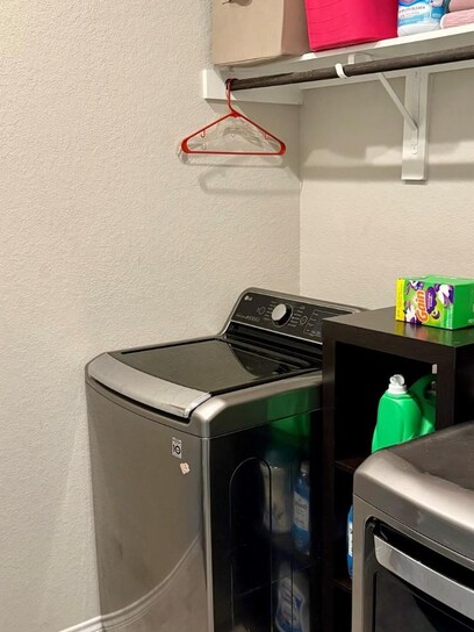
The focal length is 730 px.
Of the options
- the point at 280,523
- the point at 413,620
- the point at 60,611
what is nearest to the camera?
the point at 413,620

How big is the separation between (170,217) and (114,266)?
23 centimetres

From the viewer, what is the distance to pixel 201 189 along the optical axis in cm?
223

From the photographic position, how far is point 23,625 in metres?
2.04

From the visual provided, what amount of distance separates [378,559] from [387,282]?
3.75 ft

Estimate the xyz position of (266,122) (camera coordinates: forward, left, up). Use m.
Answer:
(2.36, -0.10, 0.62)

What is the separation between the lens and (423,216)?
205 centimetres

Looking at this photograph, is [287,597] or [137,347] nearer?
[287,597]

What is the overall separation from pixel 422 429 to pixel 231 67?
1.25 meters

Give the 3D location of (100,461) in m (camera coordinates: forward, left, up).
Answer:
(2.00, 0.37, -0.40)

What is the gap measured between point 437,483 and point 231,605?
0.79 metres

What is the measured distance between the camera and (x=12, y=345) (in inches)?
76.3

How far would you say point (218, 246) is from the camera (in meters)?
2.29

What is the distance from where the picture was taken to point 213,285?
2296 millimetres

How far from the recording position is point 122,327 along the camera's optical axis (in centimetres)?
213

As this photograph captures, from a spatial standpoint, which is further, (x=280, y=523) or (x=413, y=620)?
(x=280, y=523)

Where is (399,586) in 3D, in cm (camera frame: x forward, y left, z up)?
(116, -26, -44)

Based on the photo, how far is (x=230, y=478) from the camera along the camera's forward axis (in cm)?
164

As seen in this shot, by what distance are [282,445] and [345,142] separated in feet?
3.38

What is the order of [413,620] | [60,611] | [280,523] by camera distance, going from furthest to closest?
[60,611] → [280,523] → [413,620]

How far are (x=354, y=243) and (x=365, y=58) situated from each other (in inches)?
23.6

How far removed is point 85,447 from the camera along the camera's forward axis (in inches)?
82.5

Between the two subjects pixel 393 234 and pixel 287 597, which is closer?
pixel 287 597
